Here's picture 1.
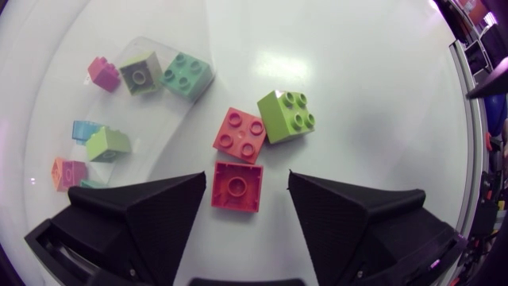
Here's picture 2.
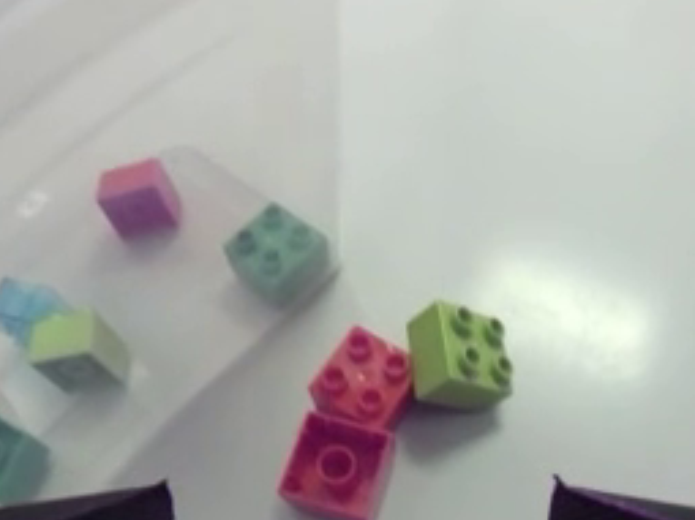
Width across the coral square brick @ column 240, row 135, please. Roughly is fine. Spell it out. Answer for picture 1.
thirty-two millimetres
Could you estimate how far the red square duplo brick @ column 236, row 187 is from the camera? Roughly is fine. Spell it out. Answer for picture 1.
one hundred nineteen millimetres
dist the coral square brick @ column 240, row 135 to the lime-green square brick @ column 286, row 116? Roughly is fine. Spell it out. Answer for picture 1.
thirty-four millimetres
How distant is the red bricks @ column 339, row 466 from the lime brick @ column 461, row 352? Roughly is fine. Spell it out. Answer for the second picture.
fifty-eight millimetres
